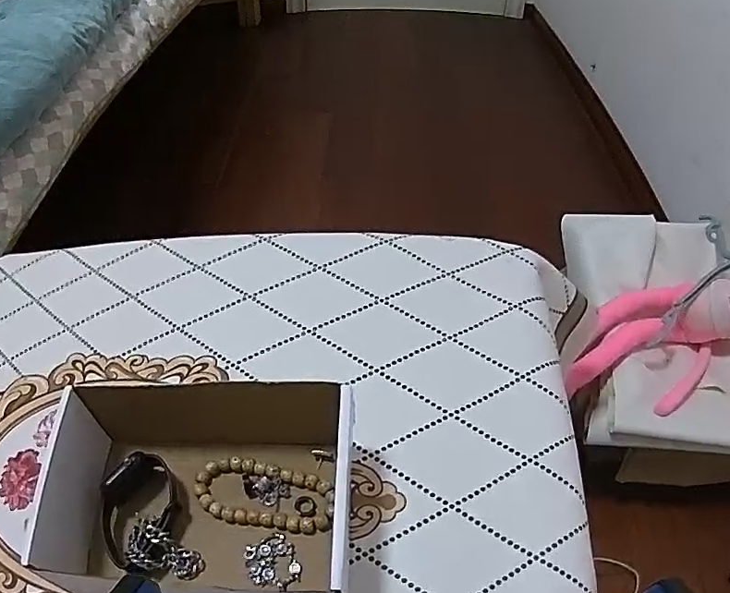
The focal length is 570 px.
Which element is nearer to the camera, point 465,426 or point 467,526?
point 467,526

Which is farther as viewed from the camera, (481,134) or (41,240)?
(481,134)

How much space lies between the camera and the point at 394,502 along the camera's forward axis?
33.7 cm

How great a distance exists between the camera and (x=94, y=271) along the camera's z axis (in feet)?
1.59

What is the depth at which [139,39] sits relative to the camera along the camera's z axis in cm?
97.7

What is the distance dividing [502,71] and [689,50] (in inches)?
32.87

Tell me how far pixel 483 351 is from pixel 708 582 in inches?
24.09

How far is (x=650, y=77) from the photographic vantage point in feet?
3.70

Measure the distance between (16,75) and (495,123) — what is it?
1195 millimetres

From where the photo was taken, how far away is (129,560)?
294 mm

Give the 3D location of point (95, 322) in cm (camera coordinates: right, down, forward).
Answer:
(-22.7, 1.3, 44.4)

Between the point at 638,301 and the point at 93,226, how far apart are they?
3.723 feet

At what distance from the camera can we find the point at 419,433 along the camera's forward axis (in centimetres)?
36.9

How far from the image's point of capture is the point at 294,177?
1307 millimetres

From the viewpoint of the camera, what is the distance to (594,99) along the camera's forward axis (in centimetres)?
148.4

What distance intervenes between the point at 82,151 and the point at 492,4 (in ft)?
5.25

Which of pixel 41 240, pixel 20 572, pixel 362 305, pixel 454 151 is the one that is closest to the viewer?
pixel 20 572

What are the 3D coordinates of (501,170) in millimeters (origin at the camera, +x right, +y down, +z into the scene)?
(320, -313, 1333)

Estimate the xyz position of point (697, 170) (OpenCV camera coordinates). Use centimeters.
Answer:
(62.8, -27.6, 95.8)

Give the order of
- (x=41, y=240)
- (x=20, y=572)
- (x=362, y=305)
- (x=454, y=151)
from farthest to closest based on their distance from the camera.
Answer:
1. (x=454, y=151)
2. (x=41, y=240)
3. (x=362, y=305)
4. (x=20, y=572)

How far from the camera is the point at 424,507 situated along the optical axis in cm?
33.4

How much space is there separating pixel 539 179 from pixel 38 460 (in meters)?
1.22

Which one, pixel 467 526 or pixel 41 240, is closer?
pixel 467 526
